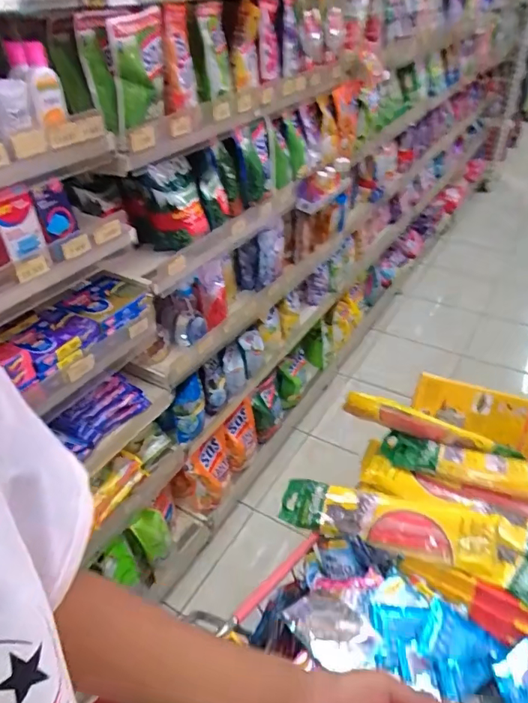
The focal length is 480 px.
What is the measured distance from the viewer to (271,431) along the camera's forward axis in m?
1.620

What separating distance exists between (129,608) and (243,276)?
1.096m

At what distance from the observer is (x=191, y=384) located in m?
1.232

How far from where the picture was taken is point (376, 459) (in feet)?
2.481

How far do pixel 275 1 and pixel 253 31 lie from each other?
0.518ft

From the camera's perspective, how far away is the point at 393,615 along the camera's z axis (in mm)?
569

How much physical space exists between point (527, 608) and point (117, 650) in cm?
45.5

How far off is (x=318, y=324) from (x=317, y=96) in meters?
0.770

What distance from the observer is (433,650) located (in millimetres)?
540

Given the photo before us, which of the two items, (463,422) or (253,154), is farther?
(253,154)

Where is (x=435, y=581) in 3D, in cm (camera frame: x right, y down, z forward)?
(22.1, 29.8, 62.0)

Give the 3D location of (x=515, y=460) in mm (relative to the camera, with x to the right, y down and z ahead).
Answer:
(370, 160, 704)

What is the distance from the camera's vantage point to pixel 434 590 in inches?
24.31

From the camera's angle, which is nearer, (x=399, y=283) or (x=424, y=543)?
(x=424, y=543)

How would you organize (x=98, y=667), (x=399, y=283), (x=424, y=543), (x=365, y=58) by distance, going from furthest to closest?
1. (x=399, y=283)
2. (x=365, y=58)
3. (x=424, y=543)
4. (x=98, y=667)

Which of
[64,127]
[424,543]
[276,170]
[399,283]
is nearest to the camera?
[424,543]

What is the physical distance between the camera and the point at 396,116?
71.99 inches

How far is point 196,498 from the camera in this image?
4.719 feet

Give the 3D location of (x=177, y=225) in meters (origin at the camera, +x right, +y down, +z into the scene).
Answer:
(-0.189, -0.274, 1.048)

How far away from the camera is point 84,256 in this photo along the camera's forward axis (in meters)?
0.826

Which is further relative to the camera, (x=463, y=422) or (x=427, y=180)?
(x=427, y=180)

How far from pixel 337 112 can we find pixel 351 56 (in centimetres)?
14.8

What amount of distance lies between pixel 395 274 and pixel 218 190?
1.488 m
